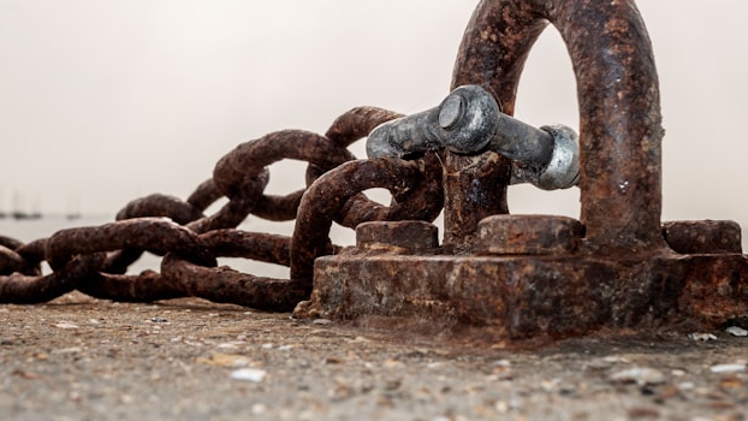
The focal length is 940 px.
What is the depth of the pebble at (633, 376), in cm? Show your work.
Edge pixels: (610, 376), (664, 376)
Physical size ~ 2.2 cm
Apparent size = 664 - 610 = 54 px
Distance from the camera = focal length * physical size / apparent size = 940 * 2.2 / 54 = 38.3 cm
